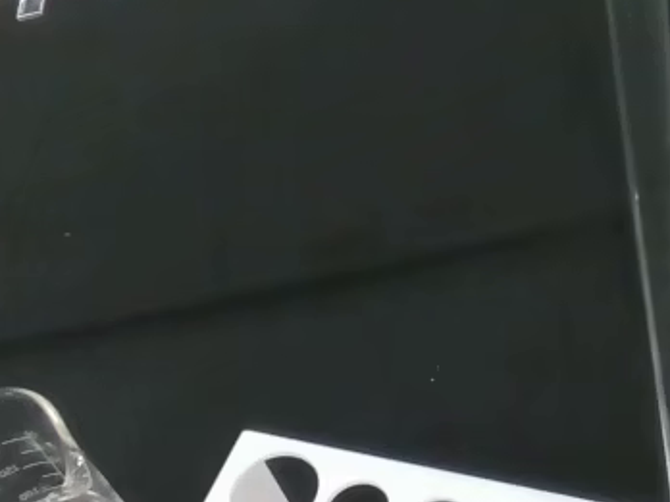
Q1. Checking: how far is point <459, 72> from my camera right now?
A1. Approximately 668mm.

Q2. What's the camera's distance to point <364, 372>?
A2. Approximately 536mm.

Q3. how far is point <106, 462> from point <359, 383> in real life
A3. Approximately 119mm.

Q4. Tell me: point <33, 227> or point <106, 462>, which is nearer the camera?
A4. Point <106, 462>.

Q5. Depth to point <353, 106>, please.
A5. Approximately 672mm.

